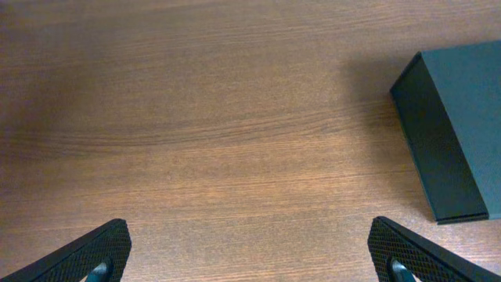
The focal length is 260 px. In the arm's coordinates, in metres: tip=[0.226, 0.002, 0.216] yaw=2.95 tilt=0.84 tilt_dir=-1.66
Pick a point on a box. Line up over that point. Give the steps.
Box: pixel (462, 124)
Where the gripper would land: (269, 238)
Gap right in the image ≈ 0.196 m
Gap up in the image ≈ 0.105 m
Image right, in the arm's axes = (cos(yaw), sin(yaw)) = (cos(2.95), sin(2.95)) = (-0.982, 0.190)
Image up, in the arm's axes = (-sin(yaw), cos(yaw)) = (-0.190, -0.982)
Move = gap right × image right + gap up × image up = 0.196 × (-0.982, 0.190) + 0.105 × (-0.190, -0.982) = (-0.212, -0.066) m
Target = tip + move = (0.226, 0.002) + (-0.212, -0.066) = (0.014, -0.064) m
Length of the move = √((-0.212)² + (-0.066)²) = 0.222 m
Lined up already (within 0.02 m)? 0.222 ≥ 0.02, so no
